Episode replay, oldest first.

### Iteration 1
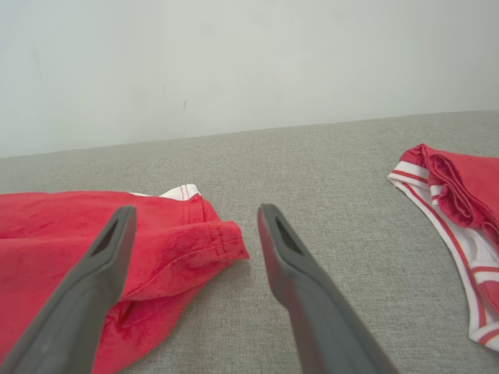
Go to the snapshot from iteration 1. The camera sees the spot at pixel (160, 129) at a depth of 63 cm.

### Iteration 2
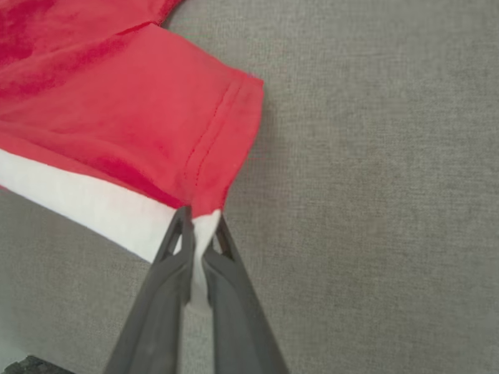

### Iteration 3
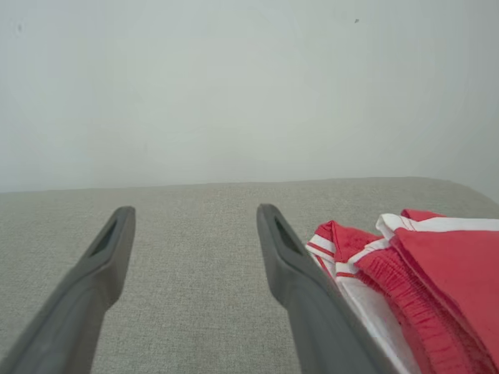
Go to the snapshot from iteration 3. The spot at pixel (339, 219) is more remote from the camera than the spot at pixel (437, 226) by 14 cm.
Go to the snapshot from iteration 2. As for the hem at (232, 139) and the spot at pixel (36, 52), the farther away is the spot at pixel (36, 52).
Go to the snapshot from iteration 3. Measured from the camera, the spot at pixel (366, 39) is 54 cm away.
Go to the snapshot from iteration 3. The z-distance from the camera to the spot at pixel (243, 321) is 22 cm.
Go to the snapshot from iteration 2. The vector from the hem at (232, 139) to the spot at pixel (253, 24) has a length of 9 cm.
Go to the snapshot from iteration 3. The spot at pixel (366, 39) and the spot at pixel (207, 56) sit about 27 cm from each other.
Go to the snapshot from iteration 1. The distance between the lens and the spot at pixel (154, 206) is 27 cm.
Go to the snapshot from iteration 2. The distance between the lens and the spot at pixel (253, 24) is 22 cm.
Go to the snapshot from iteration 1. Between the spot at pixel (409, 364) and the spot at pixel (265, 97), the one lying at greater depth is the spot at pixel (265, 97).
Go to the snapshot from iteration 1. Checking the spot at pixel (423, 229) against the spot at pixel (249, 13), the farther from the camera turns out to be the spot at pixel (249, 13).
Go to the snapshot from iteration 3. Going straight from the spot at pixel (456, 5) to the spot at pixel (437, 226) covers 48 cm.
